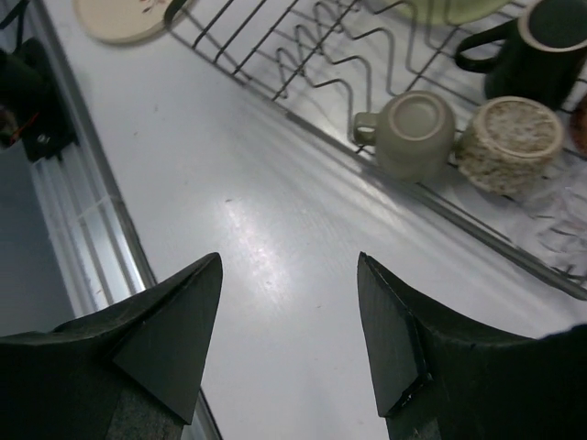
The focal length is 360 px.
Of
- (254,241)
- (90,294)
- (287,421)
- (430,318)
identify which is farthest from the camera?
(90,294)

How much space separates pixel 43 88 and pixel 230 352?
431 mm

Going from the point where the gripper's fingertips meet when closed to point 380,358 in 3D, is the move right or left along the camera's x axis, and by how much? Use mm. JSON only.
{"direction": "right", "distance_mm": 28}

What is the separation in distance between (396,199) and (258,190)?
0.140 metres

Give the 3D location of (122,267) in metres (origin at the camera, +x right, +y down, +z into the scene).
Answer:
(-0.197, 0.054, 0.396)

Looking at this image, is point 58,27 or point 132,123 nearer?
point 132,123

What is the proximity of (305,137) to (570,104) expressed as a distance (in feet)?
0.791

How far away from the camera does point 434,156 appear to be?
27.9 centimetres

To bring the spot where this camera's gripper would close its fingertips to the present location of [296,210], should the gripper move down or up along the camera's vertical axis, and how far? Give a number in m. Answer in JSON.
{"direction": "up", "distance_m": 0.026}

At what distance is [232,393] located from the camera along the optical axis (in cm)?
33.3

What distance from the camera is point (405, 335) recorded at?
7.7 centimetres

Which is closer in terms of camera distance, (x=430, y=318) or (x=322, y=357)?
(x=430, y=318)

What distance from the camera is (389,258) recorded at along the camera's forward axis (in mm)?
327

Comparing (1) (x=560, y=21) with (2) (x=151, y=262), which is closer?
(1) (x=560, y=21)

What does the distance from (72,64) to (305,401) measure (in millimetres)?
532

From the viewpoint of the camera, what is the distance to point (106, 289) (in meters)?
0.394

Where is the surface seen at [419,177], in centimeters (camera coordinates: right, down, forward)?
(9.9, -3.4, 30.2)

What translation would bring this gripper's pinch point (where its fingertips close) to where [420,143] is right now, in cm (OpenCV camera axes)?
(9.4, -7.4, 11.9)

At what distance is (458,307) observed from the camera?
0.995ft

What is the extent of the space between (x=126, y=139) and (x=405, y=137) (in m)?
0.343

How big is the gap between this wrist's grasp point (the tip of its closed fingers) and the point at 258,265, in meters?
0.213

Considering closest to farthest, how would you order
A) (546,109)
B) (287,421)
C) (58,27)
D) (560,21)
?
1. (560,21)
2. (546,109)
3. (287,421)
4. (58,27)

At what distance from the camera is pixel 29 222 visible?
1.476 feet

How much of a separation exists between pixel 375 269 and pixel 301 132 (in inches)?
11.10

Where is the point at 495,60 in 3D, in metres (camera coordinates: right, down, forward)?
(0.155, -0.126, 0.285)

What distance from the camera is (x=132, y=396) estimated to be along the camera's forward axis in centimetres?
7.4

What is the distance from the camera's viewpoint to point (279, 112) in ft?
1.292
